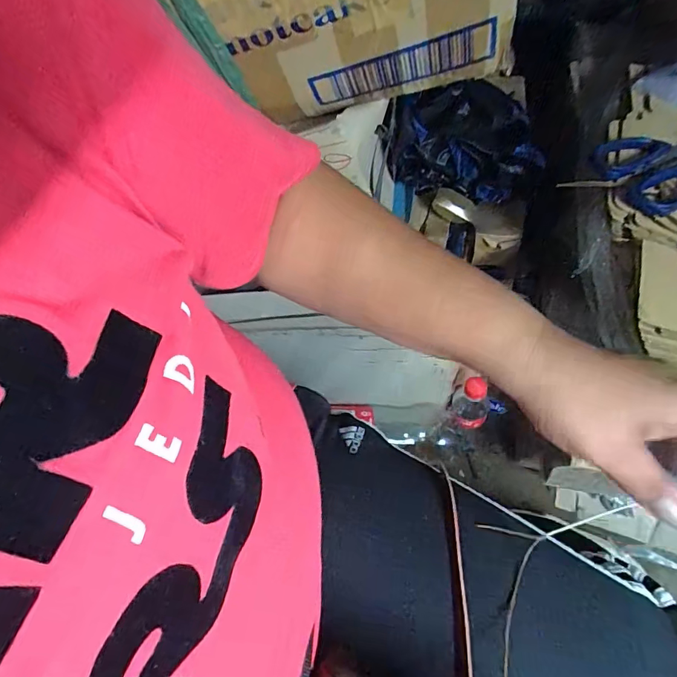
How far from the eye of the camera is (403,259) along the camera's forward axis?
0.25 m

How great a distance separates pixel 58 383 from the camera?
0.393 feet

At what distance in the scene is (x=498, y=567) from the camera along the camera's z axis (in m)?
0.26

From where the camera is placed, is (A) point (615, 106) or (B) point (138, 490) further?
(A) point (615, 106)

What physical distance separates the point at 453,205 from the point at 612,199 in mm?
160

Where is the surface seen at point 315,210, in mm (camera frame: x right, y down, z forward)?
(-14, -75, 256)

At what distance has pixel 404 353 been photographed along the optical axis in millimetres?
594

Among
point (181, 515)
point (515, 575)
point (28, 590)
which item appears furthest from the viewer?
point (515, 575)

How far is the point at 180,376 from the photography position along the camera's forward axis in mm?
144

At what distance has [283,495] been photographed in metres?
0.20

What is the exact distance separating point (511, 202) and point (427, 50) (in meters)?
0.20

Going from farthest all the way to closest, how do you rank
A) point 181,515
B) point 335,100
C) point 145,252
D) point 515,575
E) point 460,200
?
point 460,200 > point 335,100 > point 515,575 > point 145,252 > point 181,515

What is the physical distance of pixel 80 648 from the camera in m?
0.11

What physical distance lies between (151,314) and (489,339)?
0.535ft

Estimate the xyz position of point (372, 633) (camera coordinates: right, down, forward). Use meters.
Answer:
(0.019, 0.170, 0.250)

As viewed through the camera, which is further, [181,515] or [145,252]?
[145,252]

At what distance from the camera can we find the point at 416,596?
0.26 meters

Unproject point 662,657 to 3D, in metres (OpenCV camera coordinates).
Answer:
(0.195, 0.192, 0.261)

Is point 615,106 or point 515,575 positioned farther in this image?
point 615,106

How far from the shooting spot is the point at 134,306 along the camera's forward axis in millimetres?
144

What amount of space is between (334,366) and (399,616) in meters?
0.38

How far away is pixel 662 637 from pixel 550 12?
81.2 centimetres

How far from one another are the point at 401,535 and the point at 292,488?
9.2cm
